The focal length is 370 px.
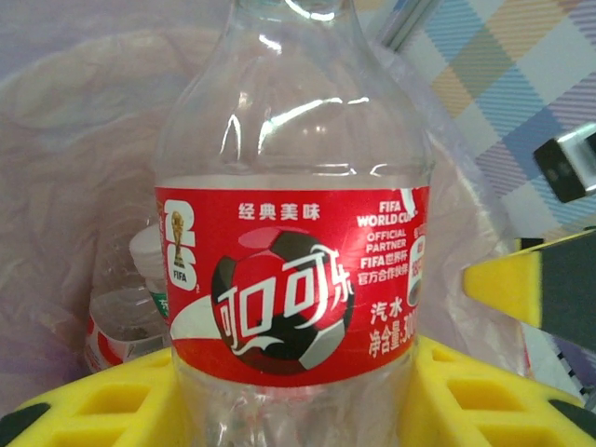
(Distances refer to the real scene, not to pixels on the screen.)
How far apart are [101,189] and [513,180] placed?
25.76 inches

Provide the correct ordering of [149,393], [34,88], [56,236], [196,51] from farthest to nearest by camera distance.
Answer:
[56,236], [196,51], [34,88], [149,393]

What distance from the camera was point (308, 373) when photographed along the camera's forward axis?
0.202 ft

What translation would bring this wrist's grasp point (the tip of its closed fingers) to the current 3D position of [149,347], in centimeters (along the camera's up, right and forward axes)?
(-5.9, -11.0, 18.5)

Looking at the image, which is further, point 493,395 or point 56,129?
point 56,129

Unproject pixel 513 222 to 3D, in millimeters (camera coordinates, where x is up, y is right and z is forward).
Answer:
(5, 403, 661)

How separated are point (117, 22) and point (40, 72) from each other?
40 millimetres

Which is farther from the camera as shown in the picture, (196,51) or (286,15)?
(196,51)

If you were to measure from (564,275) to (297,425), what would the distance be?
0.499 feet

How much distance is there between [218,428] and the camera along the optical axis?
0.07m

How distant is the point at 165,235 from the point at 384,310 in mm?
43

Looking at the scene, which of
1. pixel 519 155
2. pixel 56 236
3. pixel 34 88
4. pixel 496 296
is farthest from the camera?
pixel 519 155

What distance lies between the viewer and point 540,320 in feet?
0.53

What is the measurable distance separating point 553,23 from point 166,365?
69.5 centimetres

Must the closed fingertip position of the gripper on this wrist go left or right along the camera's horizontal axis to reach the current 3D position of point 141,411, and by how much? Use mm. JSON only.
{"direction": "left", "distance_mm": 26}

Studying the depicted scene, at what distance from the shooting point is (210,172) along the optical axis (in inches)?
2.50

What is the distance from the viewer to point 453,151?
0.21m

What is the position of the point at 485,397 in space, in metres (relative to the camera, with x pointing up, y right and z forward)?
(-0.033, 0.037, 0.070)

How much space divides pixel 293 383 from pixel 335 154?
0.130 ft

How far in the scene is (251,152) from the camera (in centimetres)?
6.3

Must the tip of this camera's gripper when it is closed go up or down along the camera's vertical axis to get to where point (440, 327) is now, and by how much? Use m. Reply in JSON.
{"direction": "down", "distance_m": 0.026}

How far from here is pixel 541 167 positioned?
9.75 inches

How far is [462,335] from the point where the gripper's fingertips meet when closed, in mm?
143

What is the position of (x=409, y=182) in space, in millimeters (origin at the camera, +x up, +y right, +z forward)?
(8, 22, 68)

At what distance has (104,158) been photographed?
0.23 m

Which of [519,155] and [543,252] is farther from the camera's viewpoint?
[519,155]

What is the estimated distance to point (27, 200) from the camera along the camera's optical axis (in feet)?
0.62
